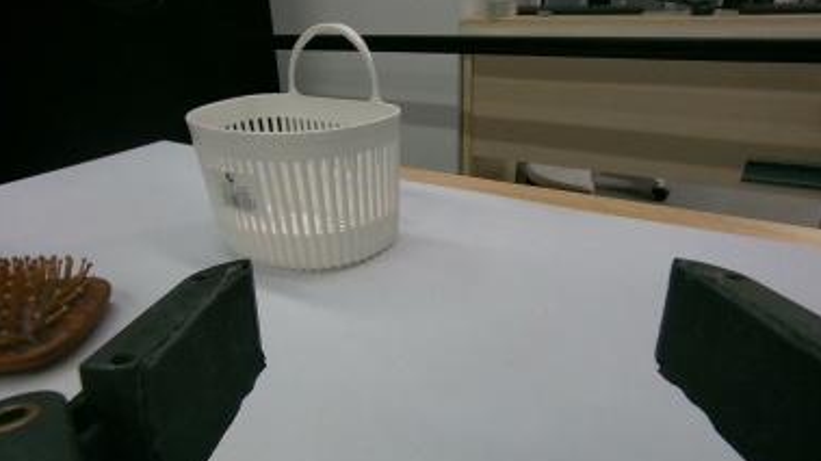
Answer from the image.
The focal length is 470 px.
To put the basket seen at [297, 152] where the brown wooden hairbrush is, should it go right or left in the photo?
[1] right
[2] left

[2]

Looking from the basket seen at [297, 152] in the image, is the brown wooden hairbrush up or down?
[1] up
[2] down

[2]

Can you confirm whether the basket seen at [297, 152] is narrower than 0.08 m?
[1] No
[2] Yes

[1]

